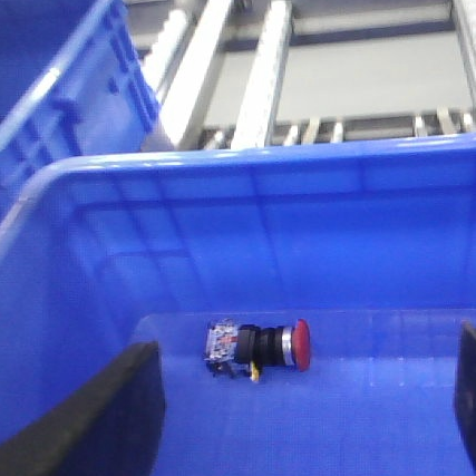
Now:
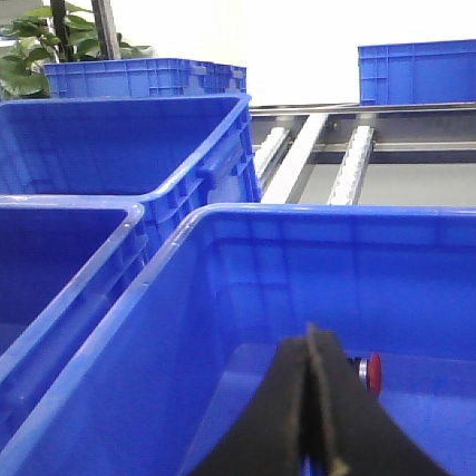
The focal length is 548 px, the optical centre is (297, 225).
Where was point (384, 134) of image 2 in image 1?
[304, 9]
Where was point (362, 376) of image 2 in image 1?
[286, 349]
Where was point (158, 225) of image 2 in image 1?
[6, 188]
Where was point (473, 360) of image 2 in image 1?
[415, 308]
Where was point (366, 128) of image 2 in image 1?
[282, 4]
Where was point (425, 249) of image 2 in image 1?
[348, 196]
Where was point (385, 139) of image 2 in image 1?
[306, 16]
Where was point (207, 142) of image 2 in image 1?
[63, 59]
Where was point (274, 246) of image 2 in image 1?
[157, 208]
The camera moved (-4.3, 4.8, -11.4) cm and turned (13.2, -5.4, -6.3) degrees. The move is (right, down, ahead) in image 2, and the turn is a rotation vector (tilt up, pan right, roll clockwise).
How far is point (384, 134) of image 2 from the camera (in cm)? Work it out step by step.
Match in image 1: (304, 9)
Lens distortion: small
Corrected for the turn = (304, 9) rotated by (-13.2, 5.4, 6.3) degrees = (370, 148)
Shift in x = 370 − 384 = -14 px
Pixels from centre = 370 − 297 = 73 px
Depth = (focal length × move right − pixels from centre × move ahead) ÷ shift = (548 × (-4.3) − 73 × (-11.4)) ÷ (-14) = (-2356.4 − (-832.2)) ÷ (-14) = -1524.2 ÷ (-14) = 108.9 cm
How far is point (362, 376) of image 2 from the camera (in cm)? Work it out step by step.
Match in image 1: (286, 349)
Lens distortion: small
Corrected for the turn = (286, 349) rotated by (-13.2, 5.4, 6.3) degrees = (317, 493)
Shift in y = 493 − 376 = 117 px
Pixels from centre = 493 − 225 = 268 px
Depth = (focal length × move down − pixels from centre × move ahead) ÷ shift = (548 × 4.8 − 268 × (-11.4)) ÷ 117 = (2630.4 − (-3055.2)) ÷ 117 = 5685.6 ÷ 117 = 48.6 cm
